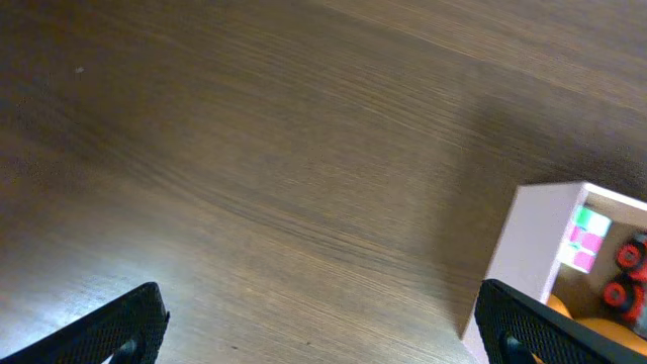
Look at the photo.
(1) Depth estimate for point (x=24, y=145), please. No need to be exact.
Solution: Close to 16 in.
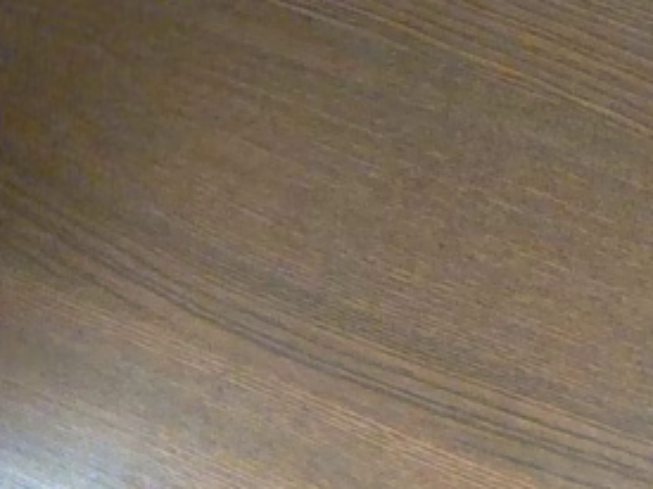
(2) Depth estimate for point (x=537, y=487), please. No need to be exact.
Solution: Close to 14 in.
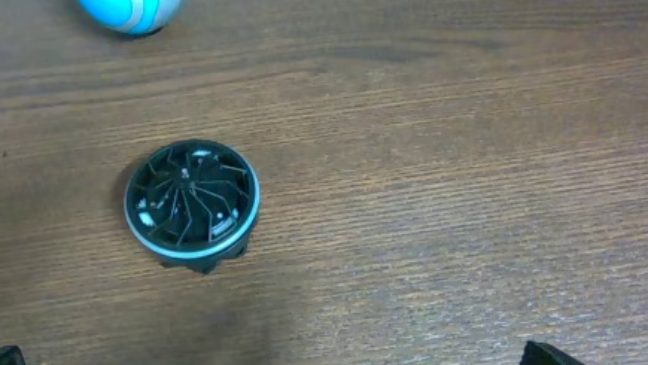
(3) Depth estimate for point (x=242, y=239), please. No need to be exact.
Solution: Close to 7 in.
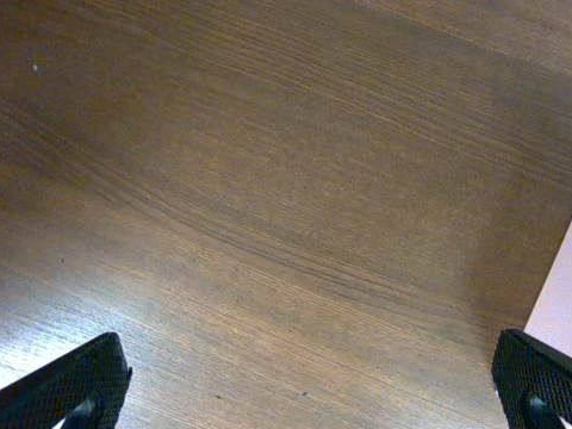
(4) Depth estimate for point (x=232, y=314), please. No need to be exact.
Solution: Close to 15 in.
